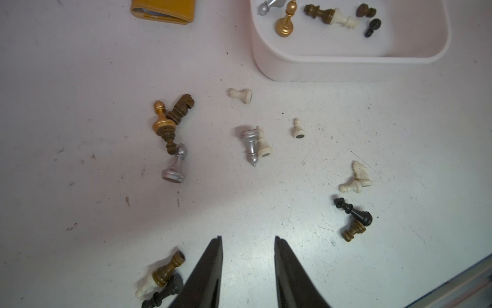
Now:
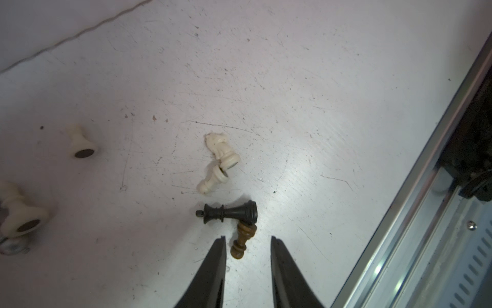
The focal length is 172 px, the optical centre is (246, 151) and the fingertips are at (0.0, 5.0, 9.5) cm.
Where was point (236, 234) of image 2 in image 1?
[349, 226]
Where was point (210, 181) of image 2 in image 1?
[350, 187]
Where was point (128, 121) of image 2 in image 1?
[319, 132]
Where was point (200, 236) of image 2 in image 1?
[327, 214]
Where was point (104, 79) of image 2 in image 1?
[317, 106]
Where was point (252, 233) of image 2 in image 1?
[362, 231]
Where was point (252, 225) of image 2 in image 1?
[365, 226]
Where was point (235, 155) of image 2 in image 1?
[370, 181]
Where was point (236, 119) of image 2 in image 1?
[372, 162]
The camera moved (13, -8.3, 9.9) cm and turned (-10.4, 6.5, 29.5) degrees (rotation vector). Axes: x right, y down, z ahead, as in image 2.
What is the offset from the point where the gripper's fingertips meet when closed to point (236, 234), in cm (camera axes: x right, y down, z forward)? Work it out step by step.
Same point in image 1: (349, 226)
Lens distortion: small
With the camera's turn undone = (349, 226) rotated by (10.4, -6.5, -29.5) degrees = (335, 140)
Parallax in x = 335 - 236 = 99 px
Pixels from centre = 335 - 246 = 89 px
Depth = (focal length * move right - pixels from centre * move ahead) / parallax = (172 * 13 - 89 * 9.9) / 99 = (2236 - 881.1) / 99 = 1354.9 / 99 = 13.7 cm
Right of the camera ~ -0.8 cm
Down from the camera ~ 6.2 cm
Offset = (right, down, depth) - fingertips = (-0.8, 6.2, 13.7) - (0.0, 5.0, 9.5) = (-0.8, 1.2, 4.2) cm
Between the fingers? no
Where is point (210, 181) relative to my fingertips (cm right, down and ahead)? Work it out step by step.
Same point in image 1: (350, 187)
Lens distortion: small
With the camera's turn undone = (350, 187) rotated by (10.4, -6.5, -29.5) degrees = (322, 108)
Parallax in x = 322 - 210 = 112 px
Pixels from centre = 322 - 246 = 76 px
Depth = (focal length * move right - pixels from centre * move ahead) / parallax = (172 * 13 - 76 * 9.9) / 112 = (2236 - 752.4) / 112 = 1483.6 / 112 = 13.2 cm
Right of the camera = (x - centre x) * depth / focal length = (210 - 246) * 13.2 / 172 = -2.8 cm
Down from the camera = (y - centre y) * depth / focal length = (181 - 151) * 13.2 / 172 = 2.3 cm
Offset = (right, down, depth) - fingertips = (-2.8, 2.3, 13.2) - (0.0, 5.0, 9.5) = (-2.8, -2.7, 3.7) cm
Between the fingers? no
